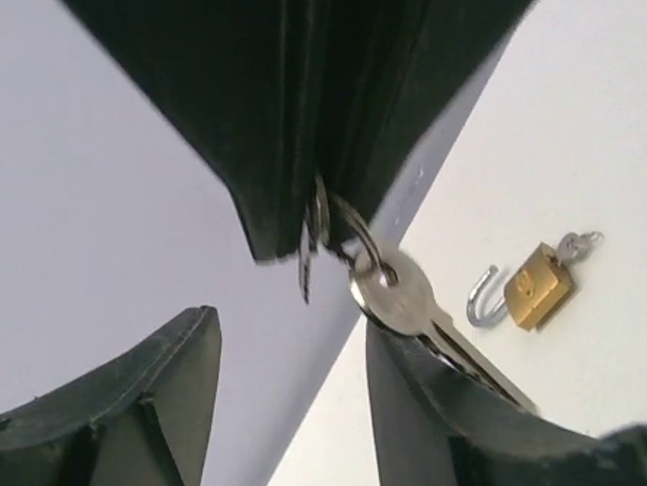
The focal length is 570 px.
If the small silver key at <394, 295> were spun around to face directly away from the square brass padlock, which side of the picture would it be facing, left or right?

left

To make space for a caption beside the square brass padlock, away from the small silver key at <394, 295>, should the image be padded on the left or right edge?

right

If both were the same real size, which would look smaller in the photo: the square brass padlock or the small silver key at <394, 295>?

the square brass padlock

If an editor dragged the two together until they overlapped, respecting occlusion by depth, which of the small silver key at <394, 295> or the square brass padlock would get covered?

the square brass padlock

